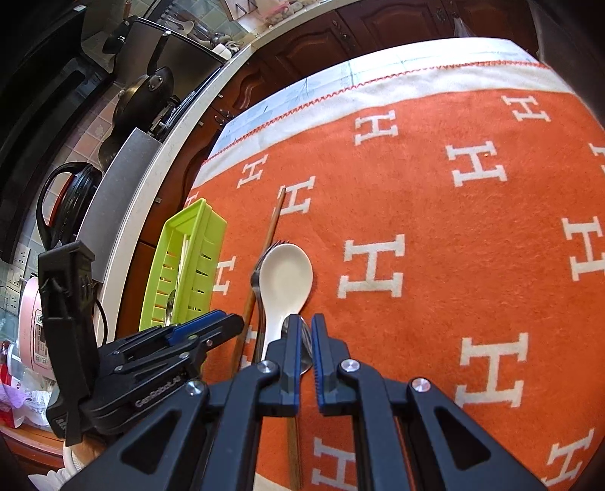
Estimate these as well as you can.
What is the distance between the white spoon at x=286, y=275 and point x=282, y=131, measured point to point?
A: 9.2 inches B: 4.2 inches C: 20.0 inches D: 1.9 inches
A

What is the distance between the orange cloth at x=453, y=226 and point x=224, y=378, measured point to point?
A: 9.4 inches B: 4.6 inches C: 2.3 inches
A

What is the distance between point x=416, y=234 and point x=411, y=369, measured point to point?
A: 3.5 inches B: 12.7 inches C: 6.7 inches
A

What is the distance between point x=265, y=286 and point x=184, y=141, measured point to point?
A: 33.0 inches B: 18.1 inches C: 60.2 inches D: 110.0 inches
B

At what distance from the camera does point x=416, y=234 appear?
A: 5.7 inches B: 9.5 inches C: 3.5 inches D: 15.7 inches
A

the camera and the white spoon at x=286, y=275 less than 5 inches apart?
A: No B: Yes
A

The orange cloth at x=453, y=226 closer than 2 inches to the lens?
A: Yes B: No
B

